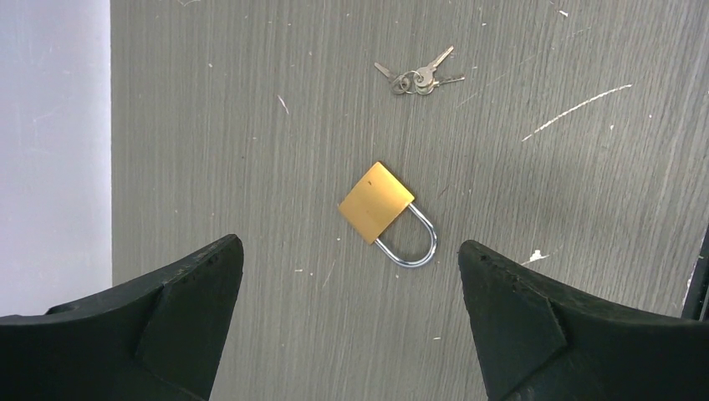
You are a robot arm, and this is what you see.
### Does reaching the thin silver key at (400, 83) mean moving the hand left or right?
right

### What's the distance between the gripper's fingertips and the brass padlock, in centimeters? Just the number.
19.3

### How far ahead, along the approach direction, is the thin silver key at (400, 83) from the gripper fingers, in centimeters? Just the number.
21.7

